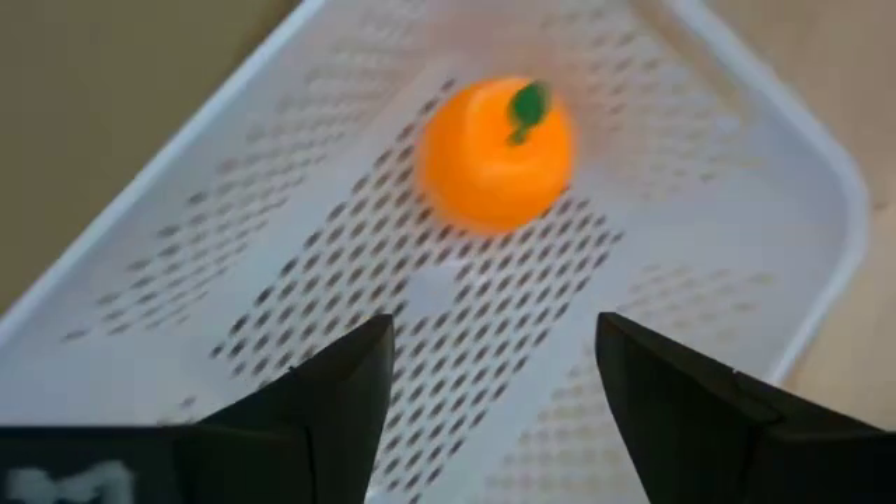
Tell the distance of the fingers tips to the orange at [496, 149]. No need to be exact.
Something like 6 cm.
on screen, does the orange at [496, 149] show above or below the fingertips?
In the image, the orange at [496, 149] is above the fingertips.
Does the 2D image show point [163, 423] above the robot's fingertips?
No.
